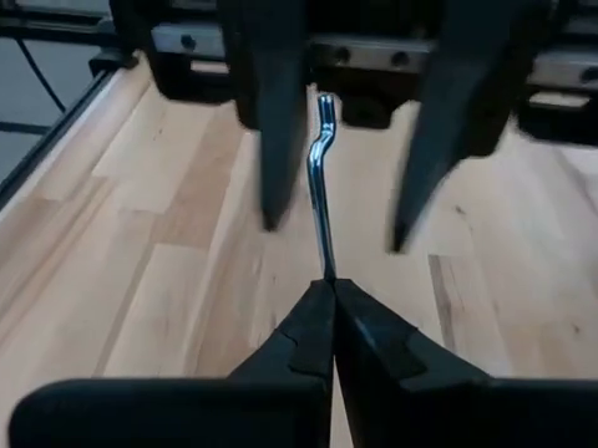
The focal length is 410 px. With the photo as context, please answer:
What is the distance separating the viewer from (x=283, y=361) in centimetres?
6.3

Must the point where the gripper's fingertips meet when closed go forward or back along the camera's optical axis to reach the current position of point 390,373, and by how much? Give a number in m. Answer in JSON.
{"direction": "back", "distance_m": 0.049}

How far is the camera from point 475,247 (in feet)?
1.142

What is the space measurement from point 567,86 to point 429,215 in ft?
0.796

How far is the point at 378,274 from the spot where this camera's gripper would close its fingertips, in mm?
218

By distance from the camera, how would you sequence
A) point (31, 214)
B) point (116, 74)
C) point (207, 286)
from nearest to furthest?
point (207, 286)
point (31, 214)
point (116, 74)

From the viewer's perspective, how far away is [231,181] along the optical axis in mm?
383

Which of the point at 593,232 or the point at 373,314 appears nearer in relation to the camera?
the point at 373,314

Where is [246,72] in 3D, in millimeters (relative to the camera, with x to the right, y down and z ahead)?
(-17, -49, 130)

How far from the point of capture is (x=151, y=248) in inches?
12.57

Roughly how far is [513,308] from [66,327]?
32.2 cm

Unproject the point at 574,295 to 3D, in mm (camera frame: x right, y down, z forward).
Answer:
(218, 57, 320)

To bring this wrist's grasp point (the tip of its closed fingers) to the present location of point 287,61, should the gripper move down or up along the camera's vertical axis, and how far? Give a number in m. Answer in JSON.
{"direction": "up", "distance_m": 0.067}

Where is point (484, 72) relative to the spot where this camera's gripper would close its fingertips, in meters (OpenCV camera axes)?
(0.042, -0.060, 0.000)

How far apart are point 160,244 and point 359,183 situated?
194 mm

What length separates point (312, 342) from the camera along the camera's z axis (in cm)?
6.9

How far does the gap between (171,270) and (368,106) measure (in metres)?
0.208

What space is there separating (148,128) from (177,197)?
119 mm

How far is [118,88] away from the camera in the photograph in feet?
1.597

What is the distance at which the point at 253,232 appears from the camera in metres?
0.340

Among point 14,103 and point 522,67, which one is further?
point 14,103

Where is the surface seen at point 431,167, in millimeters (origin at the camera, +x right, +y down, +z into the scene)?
(32, -14, 97)

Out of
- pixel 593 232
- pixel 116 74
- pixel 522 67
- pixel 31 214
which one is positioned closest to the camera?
pixel 522 67

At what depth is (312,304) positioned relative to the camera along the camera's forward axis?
8.8cm

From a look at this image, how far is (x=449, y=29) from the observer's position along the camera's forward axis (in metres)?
0.111

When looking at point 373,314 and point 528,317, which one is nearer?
point 373,314

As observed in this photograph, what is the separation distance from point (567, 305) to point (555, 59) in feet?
0.823
